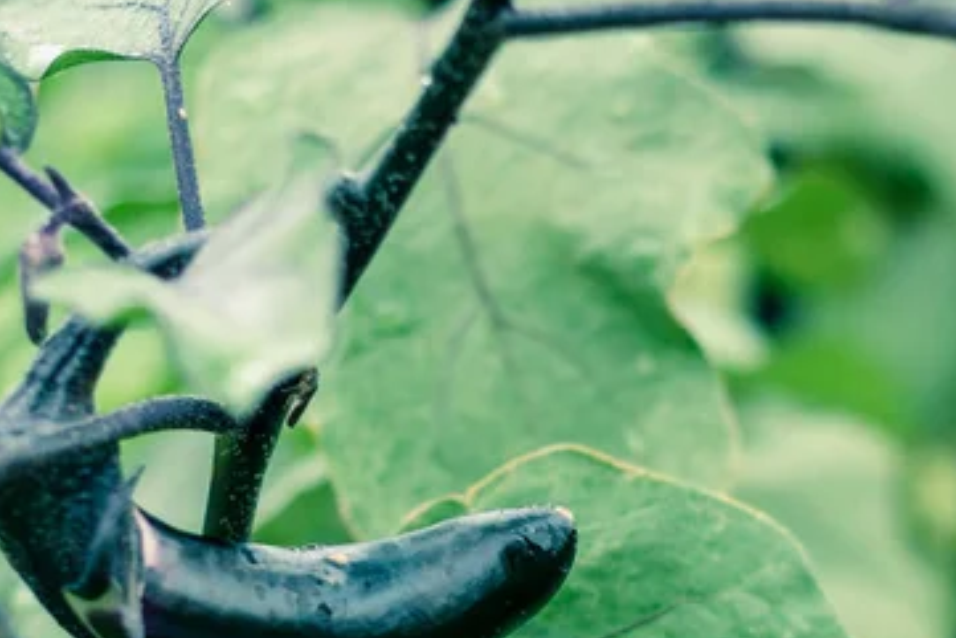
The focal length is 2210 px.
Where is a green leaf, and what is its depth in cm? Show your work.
Position in the image: (504, 252)
Edge pixels: (271, 25), (726, 475)
Apparent size = √((726 - 271)² + (475 - 25)²) = 640 px
Actual size ≈ 15.8 cm
Depth = focal length · actual size / apparent size = 2210 · 15.8 / 640 = 54.6 cm
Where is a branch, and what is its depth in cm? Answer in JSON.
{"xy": [758, 11], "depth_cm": 50.5}
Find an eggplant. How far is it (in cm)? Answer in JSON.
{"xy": [252, 586], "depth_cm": 38.8}
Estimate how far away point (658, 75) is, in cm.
56.9
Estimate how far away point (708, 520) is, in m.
0.46
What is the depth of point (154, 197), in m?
0.68
